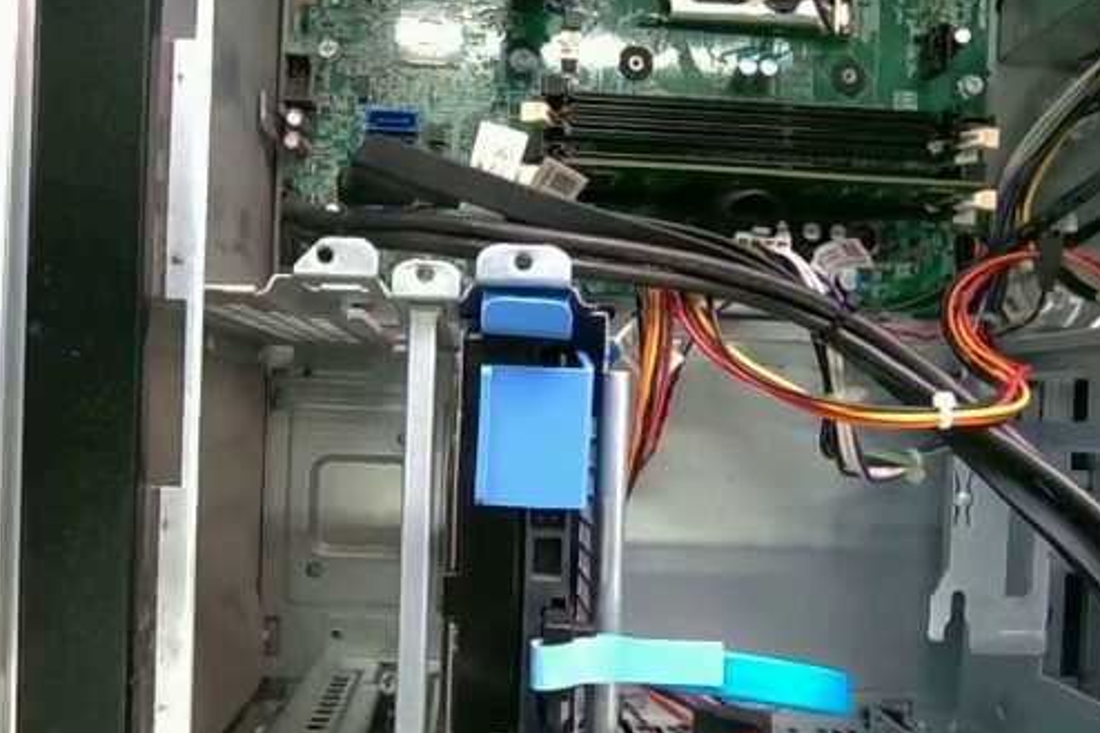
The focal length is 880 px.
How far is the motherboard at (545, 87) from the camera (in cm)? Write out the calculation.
Actual span ≈ 24.4 cm
Edge pixels: (283, 82), (987, 96)
Span in the image = √((987 − 283)² + (96 − 82)²) = 704 px
Depth = focal length × actual span / span in the image = 880 × 24.4 / 704 = 30.5 cm
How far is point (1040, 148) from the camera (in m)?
0.298
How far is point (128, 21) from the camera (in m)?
0.141
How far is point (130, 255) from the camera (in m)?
0.142
